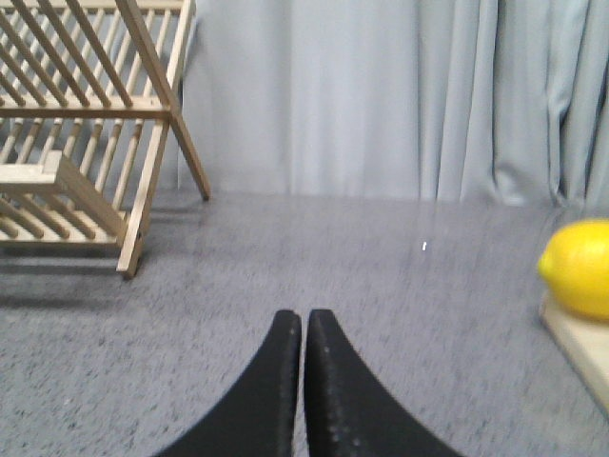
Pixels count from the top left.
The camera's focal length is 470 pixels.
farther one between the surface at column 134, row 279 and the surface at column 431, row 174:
the surface at column 431, row 174
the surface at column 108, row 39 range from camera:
566mm
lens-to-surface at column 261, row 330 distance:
342mm
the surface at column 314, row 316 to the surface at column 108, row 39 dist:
562mm
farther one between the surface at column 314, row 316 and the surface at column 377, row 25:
the surface at column 377, row 25
